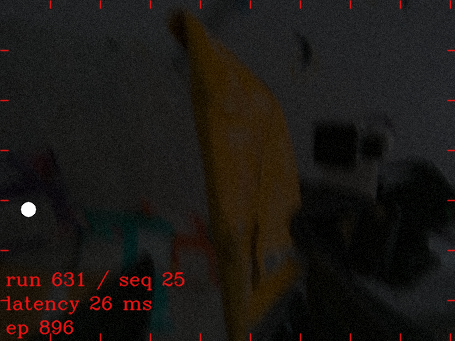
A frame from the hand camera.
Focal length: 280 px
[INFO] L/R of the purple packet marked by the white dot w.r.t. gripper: left
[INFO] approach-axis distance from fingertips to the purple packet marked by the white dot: 7.0 inches
